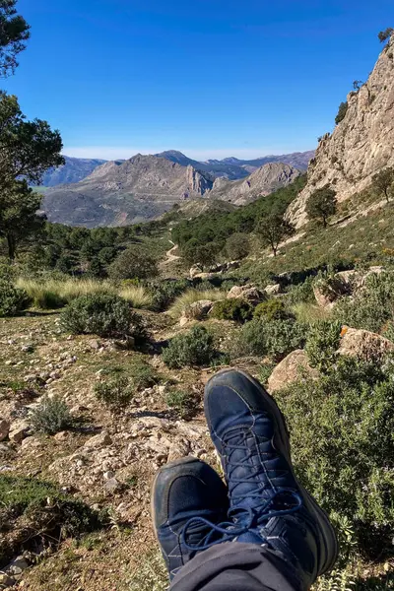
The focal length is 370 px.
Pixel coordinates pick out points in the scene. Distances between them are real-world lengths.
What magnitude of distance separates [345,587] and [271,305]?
242 inches

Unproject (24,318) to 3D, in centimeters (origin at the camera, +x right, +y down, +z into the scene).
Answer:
(-364, 49, 774)

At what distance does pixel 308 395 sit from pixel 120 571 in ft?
5.42

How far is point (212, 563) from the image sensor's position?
4.43ft

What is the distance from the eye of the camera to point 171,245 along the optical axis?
254 ft

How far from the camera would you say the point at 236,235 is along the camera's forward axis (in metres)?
56.8

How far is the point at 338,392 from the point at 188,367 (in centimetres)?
295

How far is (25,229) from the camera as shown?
80.5ft

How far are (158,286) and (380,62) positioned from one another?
2508 inches

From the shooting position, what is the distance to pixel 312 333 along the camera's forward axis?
3178 millimetres

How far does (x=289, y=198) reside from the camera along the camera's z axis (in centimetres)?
7462

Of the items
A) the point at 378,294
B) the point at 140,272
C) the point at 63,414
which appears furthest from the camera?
the point at 140,272

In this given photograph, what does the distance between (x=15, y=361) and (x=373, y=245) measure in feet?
94.1

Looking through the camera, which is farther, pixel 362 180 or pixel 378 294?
pixel 362 180

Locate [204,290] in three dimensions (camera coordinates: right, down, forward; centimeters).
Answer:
(24, -17, 1180)

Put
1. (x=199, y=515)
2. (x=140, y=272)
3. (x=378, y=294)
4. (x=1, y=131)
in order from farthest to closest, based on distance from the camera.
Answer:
(x=140, y=272), (x=1, y=131), (x=378, y=294), (x=199, y=515)

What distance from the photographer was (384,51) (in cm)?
5656

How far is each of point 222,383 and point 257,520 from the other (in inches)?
31.4

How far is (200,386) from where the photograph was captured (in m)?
4.76

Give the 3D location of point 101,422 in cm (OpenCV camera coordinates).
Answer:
(-101, 135, 391)

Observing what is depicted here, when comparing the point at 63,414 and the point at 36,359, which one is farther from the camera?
the point at 36,359

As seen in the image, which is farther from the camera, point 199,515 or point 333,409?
point 333,409

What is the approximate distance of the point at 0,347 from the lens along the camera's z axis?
5996 millimetres
